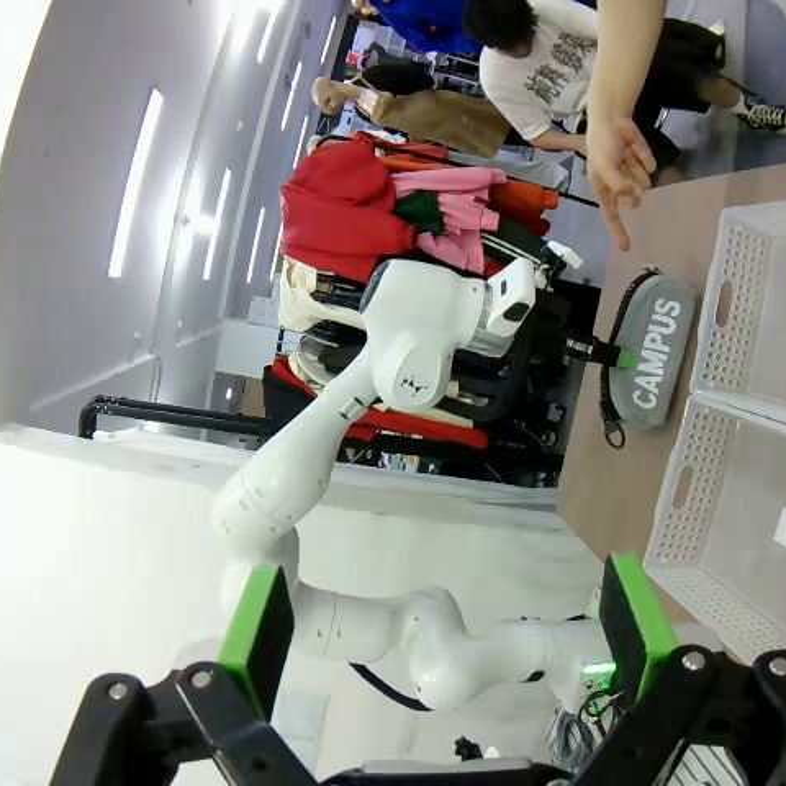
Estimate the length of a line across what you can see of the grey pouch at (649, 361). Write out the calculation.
True span ≈ 8.2 cm
Edge pixels: (619, 353), (678, 369)
Span in the image = √((678 − 619)² + (369 − 353)²) = 61 px
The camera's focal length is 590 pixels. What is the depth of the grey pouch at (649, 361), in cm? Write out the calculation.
Distance = focal length × true span / span in the image = 590 × 8.2 / 61 = 79.3 cm
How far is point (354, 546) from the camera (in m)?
1.962
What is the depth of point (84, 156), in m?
2.103
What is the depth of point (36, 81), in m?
1.534
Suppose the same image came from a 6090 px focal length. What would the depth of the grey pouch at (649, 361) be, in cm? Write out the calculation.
Distance = focal length × true span / span in the image = 6090 × 8.2 / 61 = 818.7 cm
